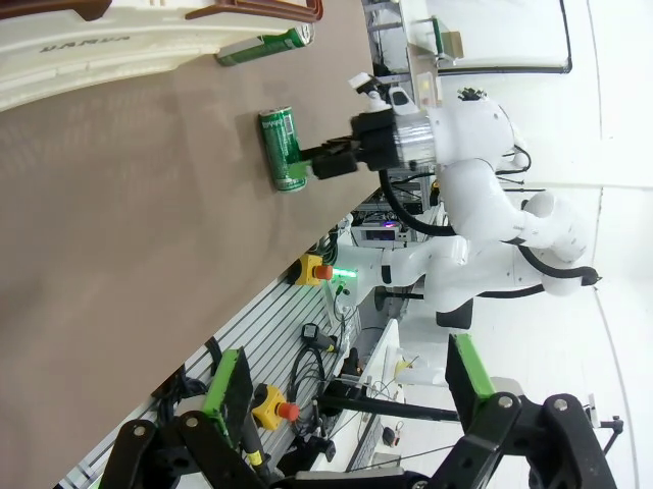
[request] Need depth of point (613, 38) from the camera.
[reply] approx. 2.47 m
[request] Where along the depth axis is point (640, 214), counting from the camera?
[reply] approx. 3.07 m
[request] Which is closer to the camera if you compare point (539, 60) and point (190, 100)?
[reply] point (190, 100)
